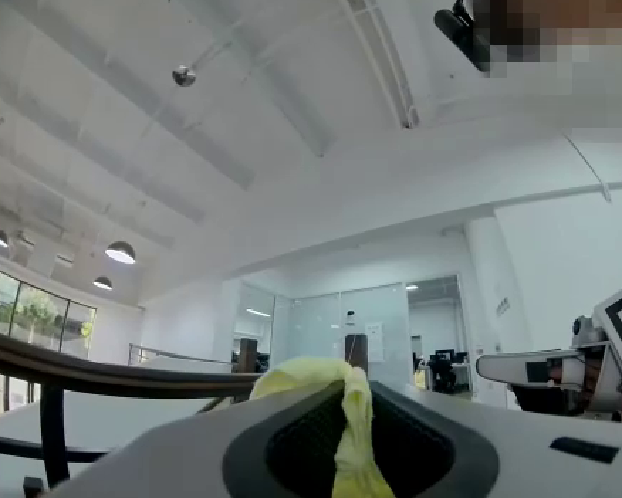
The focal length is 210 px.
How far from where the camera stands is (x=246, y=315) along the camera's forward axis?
4.220 metres

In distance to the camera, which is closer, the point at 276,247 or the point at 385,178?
the point at 385,178

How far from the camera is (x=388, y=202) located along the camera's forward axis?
1.916 meters

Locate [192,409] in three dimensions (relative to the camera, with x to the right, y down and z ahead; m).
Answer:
(-1.289, 1.546, 1.773)

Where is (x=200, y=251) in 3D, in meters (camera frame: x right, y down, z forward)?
(-2.012, 0.023, 3.894)

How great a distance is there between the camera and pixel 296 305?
4.691m

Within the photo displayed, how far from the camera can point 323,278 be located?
445.4cm

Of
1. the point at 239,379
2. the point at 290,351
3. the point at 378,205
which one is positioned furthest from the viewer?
the point at 290,351

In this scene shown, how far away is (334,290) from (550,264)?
3567 mm

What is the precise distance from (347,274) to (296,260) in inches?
73.41

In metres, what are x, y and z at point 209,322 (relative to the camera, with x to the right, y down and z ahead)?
(-1.674, 1.141, 3.320)

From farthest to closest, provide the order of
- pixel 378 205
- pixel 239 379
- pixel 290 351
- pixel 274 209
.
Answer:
1. pixel 290 351
2. pixel 274 209
3. pixel 378 205
4. pixel 239 379

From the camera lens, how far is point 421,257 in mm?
3428

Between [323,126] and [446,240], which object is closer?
[323,126]

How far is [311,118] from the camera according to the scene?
101.75 inches

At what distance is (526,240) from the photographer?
1.100 metres

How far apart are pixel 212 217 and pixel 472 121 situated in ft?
14.319

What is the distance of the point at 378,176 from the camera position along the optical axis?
6.995ft

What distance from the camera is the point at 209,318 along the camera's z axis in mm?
3351

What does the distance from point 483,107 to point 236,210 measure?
12.267 feet

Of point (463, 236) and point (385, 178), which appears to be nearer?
point (385, 178)

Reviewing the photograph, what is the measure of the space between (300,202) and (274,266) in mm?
853

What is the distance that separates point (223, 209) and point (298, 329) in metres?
2.789
